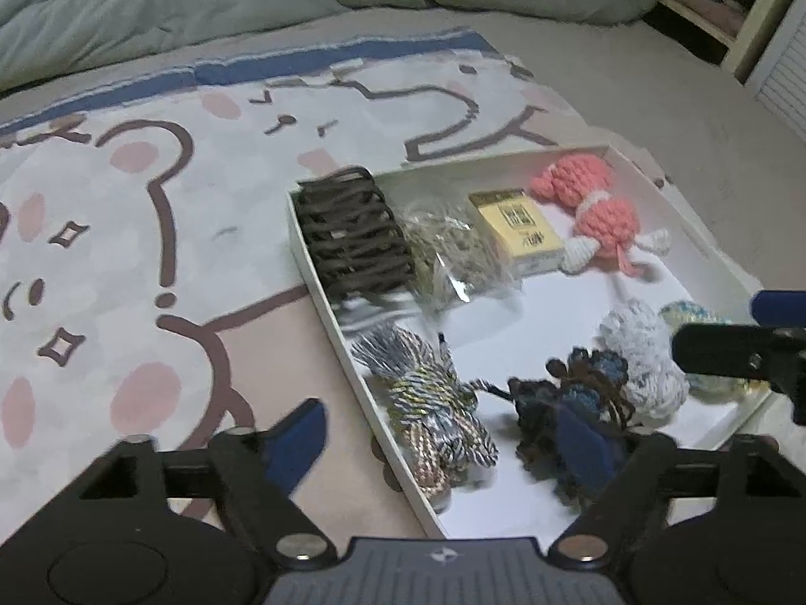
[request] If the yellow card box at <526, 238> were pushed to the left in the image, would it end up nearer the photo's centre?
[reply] yes
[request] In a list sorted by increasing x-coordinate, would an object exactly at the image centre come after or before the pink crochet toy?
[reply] before
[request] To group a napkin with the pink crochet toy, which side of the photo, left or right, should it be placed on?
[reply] right
